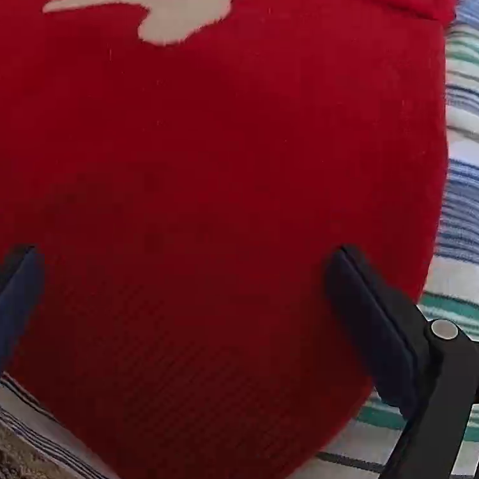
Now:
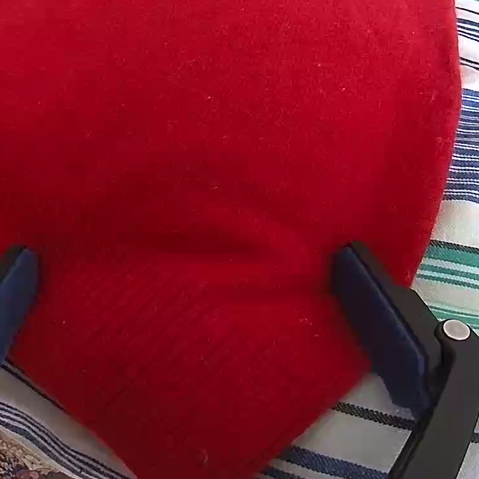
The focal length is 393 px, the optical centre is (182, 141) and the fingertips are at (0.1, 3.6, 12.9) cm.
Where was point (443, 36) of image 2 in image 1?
[433, 108]
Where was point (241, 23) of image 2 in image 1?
[245, 115]
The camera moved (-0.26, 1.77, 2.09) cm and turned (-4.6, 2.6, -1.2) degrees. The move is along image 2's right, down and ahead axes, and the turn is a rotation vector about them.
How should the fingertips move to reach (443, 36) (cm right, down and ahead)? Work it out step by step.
Match in image 1: (433, 108)
Lens distortion: too large to triangulate
Estimated depth ≈ 12.2 cm
Right of the camera ≈ 10.0 cm
Down from the camera ≈ -4.0 cm
Offset = (right, down, depth) − fingertips = (10.0, -4.0, 12.2) − (0.1, 3.6, 12.9) = (9.9, -7.6, -0.7) cm
Between the fingers? no
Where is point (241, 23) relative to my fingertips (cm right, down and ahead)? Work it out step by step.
Match in image 1: (245, 115)
Lens distortion: too large to triangulate
Estimated depth ≈ 12.4 cm
Right of the camera ≈ 1.9 cm
Down from the camera ≈ -3.9 cm
Offset = (right, down, depth) − fingertips = (1.9, -3.9, 12.4) − (0.1, 3.6, 12.9) = (1.8, -7.5, -0.5) cm
Between the fingers? no
